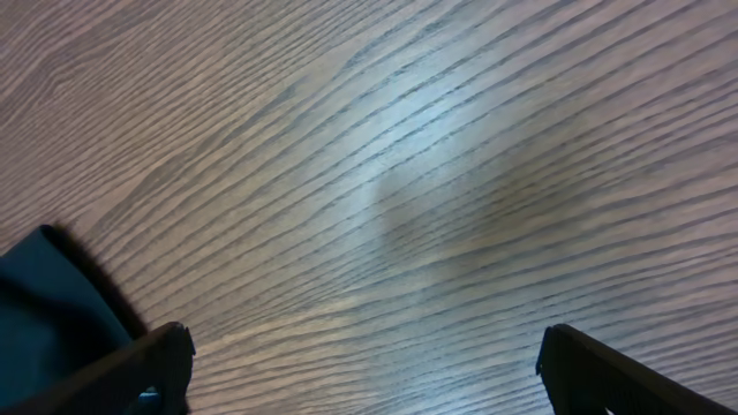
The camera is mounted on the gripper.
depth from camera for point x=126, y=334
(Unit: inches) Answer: 10.5 in
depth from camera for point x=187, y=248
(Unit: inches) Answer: 9.6 in
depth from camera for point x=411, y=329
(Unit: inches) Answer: 8.5 in
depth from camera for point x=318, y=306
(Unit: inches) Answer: 9.0 in
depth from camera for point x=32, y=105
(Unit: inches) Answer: 10.2 in
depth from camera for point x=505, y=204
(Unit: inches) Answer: 7.6 in
